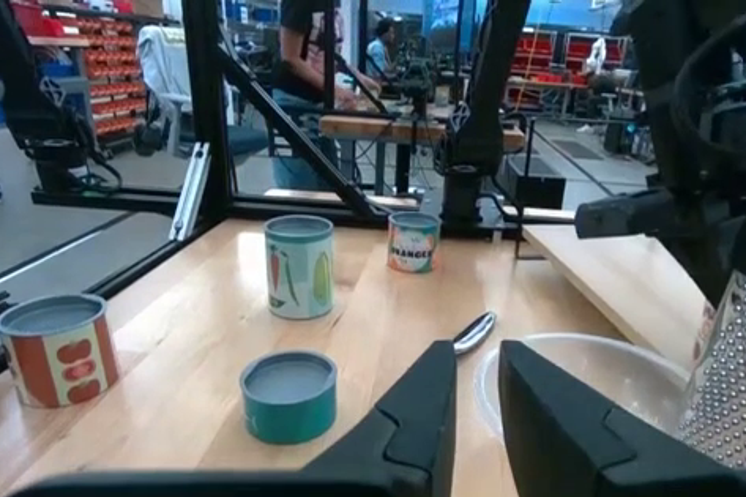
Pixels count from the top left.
- If a box is put right beside the small orange-lettered can at (51,328) on its left-hand side in the picture, is it horizontally closer to the veg can at (300,234) than the small orange-lettered can at (51,328) is?
- No
- To swap the veg can at (300,234) and the small orange-lettered can at (51,328), which way should someone at the camera slide the small orange-lettered can at (51,328), left or right?
- Right
